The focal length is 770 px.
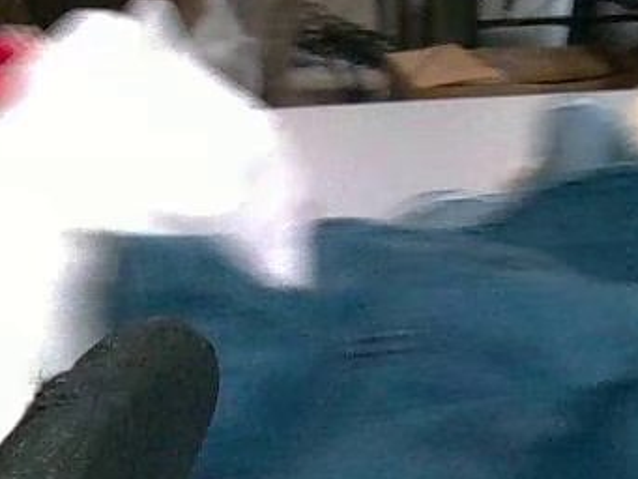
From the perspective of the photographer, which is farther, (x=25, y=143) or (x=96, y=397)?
(x=25, y=143)

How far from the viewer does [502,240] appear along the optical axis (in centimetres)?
35.7

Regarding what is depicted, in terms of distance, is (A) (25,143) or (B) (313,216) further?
(B) (313,216)

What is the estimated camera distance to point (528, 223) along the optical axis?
1.179 ft

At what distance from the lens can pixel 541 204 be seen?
362 millimetres

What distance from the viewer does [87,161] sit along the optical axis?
0.330 meters

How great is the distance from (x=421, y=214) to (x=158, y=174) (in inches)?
6.00

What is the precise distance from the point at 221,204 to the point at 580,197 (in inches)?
6.62

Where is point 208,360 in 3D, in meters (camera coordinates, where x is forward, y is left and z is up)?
(0.099, 0.014, -0.016)

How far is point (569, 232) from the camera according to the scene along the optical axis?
34.3 cm

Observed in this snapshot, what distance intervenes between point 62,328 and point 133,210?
3.32 inches

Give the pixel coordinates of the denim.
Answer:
[444, 420]

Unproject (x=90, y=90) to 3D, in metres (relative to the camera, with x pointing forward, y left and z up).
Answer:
(0.375, 0.105, 0.068)

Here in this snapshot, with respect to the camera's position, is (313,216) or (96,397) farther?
(313,216)

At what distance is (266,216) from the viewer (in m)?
0.387

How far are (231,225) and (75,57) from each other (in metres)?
0.120

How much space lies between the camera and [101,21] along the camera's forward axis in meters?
0.430

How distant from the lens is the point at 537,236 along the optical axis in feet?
1.151
